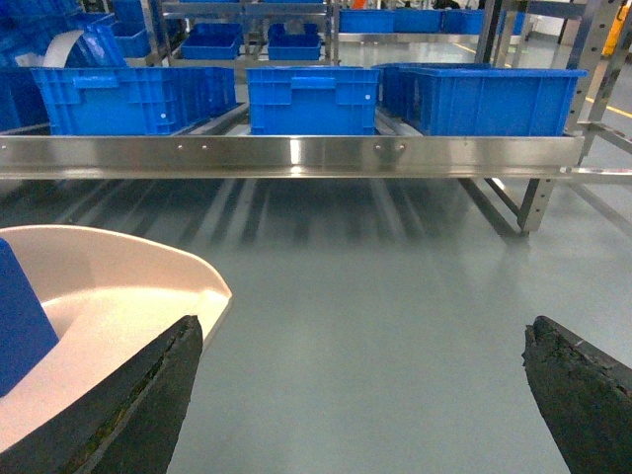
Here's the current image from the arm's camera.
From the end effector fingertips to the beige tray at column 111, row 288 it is 25 centimeters.
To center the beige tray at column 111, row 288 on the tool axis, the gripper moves 17 centimeters to the left and 10 centimeters down.
